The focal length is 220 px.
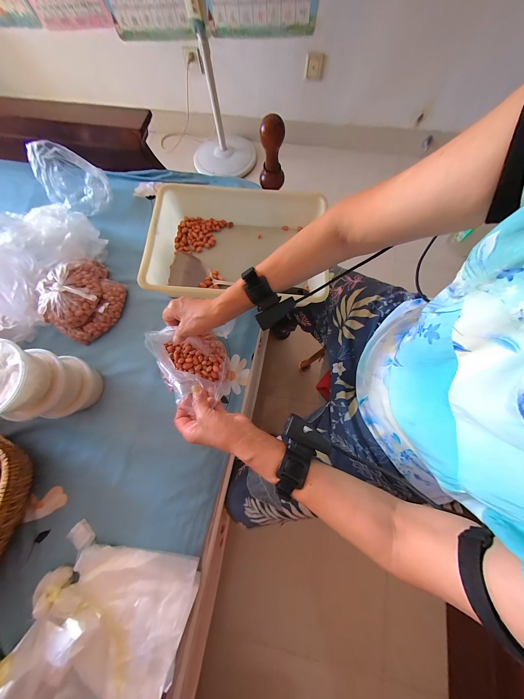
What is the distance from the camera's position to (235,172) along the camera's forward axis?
1.461 metres

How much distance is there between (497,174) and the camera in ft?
0.533

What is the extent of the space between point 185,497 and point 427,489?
1.331 ft

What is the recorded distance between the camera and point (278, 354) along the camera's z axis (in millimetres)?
1008

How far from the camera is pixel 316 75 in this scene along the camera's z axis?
1.197 meters

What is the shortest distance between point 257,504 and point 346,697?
4.453 ft

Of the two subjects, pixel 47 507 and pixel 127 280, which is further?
pixel 127 280

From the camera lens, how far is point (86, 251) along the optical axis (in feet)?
1.786

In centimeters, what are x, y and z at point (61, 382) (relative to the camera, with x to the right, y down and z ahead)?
(-35.8, 5.9, 39.8)

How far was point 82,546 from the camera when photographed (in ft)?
1.269

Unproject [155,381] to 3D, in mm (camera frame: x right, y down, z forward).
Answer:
(-225, 68, 471)

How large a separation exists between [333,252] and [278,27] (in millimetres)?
1447

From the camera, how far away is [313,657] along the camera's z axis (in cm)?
100.2

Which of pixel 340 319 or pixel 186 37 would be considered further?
pixel 186 37

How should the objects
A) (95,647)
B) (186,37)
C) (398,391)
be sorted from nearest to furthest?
(398,391) → (95,647) → (186,37)

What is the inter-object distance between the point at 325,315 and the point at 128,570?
23.90 inches

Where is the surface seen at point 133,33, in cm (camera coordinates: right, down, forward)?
(-61.0, -150.0, 105.7)

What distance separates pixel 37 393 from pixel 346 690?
1.685 m

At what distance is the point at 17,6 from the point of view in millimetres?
1047

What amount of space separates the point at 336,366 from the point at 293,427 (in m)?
0.205

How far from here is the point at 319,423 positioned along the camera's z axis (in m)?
0.459

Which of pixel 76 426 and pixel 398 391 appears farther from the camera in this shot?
pixel 76 426

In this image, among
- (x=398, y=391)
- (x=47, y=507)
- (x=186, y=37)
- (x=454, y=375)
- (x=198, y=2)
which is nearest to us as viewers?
(x=454, y=375)
